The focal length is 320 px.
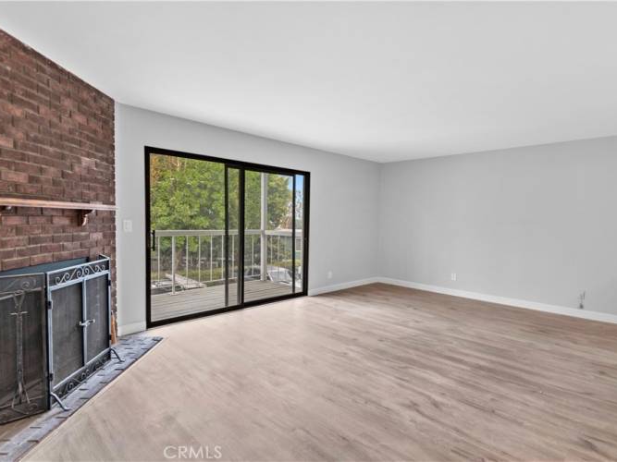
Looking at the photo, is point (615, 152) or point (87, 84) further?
point (615, 152)

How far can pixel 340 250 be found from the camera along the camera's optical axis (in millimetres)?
6116

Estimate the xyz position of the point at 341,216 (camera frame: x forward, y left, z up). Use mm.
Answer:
(6081, -622, 271)

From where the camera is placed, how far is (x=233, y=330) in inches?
149

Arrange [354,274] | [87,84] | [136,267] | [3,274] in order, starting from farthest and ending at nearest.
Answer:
1. [354,274]
2. [136,267]
3. [87,84]
4. [3,274]

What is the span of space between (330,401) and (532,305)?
4270 millimetres

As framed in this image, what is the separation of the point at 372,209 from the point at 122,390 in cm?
537

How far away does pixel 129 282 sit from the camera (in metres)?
3.53

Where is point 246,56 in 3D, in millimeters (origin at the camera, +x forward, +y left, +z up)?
(2352, 454, 1275)

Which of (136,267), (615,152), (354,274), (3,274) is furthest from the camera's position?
(354,274)

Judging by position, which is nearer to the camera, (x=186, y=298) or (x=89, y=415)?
(x=89, y=415)

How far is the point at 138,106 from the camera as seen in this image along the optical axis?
11.6ft

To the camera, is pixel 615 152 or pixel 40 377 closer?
pixel 40 377

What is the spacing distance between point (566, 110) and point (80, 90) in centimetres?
477

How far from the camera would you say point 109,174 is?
10.9ft

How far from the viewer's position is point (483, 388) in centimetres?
259

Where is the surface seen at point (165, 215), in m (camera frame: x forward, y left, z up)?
(4.85, 2.17, 0.23)

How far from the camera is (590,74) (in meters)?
2.59

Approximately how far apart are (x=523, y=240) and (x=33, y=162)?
6.11 m

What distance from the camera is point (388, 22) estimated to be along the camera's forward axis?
1.93m

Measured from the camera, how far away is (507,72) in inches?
102

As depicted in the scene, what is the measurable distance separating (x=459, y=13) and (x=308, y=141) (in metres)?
3.29

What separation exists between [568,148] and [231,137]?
4835 mm
